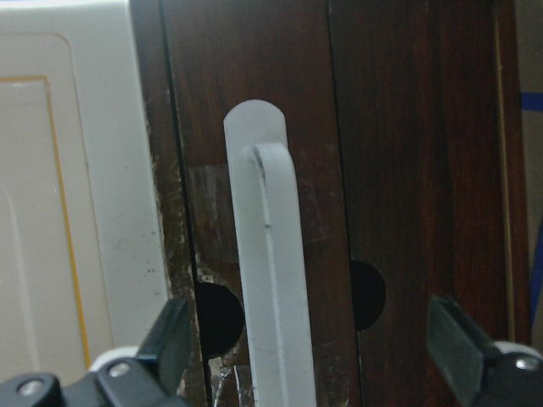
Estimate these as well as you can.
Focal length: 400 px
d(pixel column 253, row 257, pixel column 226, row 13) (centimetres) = 11.4
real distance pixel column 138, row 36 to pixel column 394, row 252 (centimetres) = 16.5
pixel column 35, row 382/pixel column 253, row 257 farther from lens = pixel column 253, row 257
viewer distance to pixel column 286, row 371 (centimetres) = 16.5
